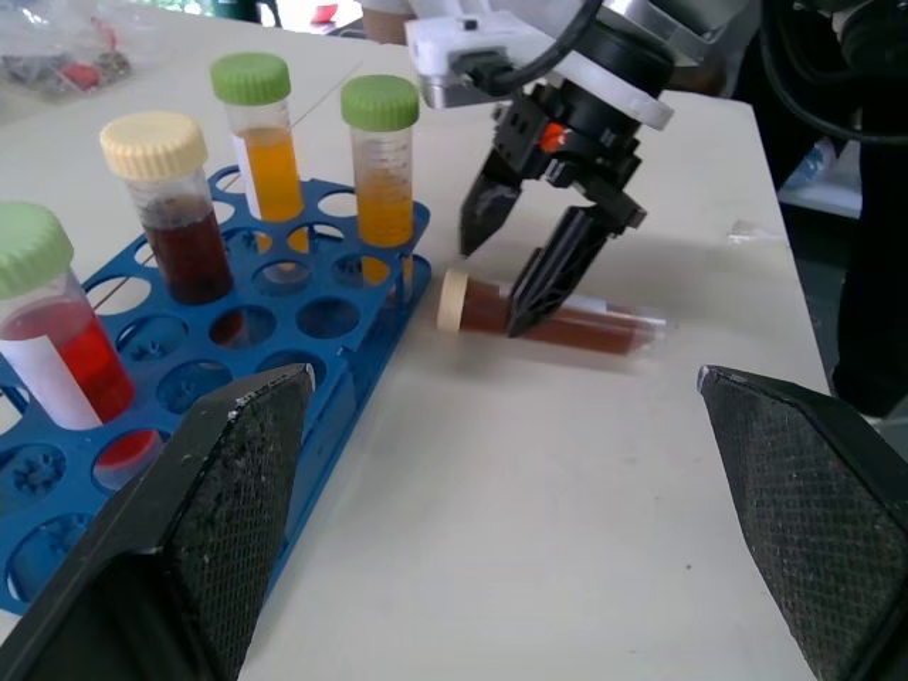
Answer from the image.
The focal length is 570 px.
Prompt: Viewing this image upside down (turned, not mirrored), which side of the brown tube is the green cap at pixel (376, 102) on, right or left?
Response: right

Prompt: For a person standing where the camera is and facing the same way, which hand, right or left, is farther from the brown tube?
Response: left

